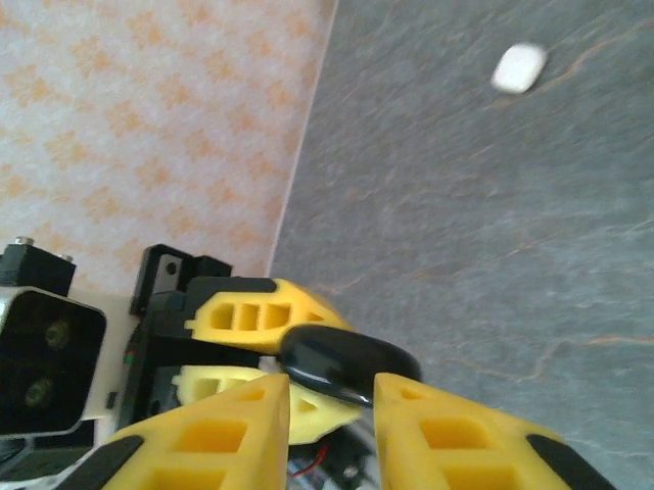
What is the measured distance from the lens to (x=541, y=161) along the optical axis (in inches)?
15.31

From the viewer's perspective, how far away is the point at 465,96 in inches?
18.58

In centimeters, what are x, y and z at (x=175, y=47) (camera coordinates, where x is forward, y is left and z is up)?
(65.8, 25.9, 32.3)

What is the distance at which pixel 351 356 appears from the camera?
0.12 meters

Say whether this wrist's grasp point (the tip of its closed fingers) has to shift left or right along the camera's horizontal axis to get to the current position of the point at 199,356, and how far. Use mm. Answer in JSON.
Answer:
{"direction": "left", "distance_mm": 56}

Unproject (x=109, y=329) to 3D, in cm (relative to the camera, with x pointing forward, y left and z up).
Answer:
(16.9, 9.4, -3.7)

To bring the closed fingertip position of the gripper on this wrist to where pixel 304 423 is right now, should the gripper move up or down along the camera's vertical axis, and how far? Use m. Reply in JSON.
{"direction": "down", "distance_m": 0.027}

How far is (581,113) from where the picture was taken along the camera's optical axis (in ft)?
1.21

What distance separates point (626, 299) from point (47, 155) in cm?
72.5

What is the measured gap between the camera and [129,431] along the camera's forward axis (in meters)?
0.07

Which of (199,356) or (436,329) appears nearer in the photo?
(199,356)

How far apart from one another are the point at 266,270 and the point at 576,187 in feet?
1.99

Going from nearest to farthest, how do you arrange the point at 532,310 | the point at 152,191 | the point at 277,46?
1. the point at 532,310
2. the point at 152,191
3. the point at 277,46

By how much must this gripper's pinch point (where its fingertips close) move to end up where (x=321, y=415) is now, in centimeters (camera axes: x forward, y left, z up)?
(4.1, 0.4, -2.4)

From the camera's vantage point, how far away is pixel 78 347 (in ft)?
0.44

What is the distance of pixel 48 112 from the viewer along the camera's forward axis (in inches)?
22.54

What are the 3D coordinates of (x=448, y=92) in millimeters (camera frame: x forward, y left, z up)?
(494, -145, 185)

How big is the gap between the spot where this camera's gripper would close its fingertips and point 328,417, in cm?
4.7

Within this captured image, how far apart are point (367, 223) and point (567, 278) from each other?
0.27 metres

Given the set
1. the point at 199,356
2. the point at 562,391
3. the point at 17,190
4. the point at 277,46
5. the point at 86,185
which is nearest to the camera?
the point at 199,356

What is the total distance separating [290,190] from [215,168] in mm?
145

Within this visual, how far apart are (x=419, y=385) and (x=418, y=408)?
10mm

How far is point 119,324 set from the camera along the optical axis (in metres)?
0.17

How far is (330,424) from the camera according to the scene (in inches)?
5.35

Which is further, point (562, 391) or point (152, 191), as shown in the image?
point (152, 191)

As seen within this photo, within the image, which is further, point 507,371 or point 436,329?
point 436,329

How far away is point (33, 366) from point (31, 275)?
0.03 meters
